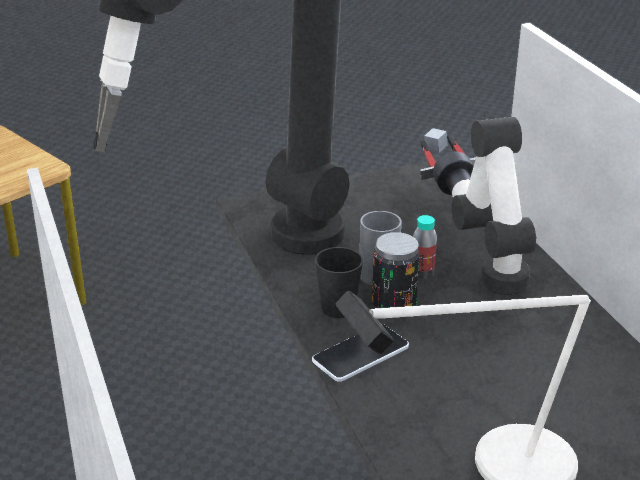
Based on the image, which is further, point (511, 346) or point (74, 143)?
point (74, 143)

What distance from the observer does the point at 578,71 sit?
2059 millimetres

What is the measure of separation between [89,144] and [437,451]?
2888 mm

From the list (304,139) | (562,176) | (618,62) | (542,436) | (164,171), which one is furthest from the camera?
(618,62)

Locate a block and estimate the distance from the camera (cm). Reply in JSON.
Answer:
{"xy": [436, 140], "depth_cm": 214.5}

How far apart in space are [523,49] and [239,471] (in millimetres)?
1217

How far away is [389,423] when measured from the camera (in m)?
1.59

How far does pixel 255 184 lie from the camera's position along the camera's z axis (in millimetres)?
3863

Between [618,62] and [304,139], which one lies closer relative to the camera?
[304,139]

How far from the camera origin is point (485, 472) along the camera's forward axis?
1.48m

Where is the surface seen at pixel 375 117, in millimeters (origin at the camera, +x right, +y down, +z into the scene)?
(227, -502, 4351)

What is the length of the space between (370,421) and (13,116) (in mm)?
3158

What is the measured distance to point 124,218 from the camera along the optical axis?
3.65m

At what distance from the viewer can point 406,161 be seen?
402.1 cm

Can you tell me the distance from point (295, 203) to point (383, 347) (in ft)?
2.50

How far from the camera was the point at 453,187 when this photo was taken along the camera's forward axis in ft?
6.54

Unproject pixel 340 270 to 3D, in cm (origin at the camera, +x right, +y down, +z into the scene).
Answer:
(3.5, 5.3, 183.4)

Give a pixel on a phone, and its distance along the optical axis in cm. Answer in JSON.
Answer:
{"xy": [355, 356], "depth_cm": 171.1}

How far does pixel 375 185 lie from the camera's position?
87.15 inches
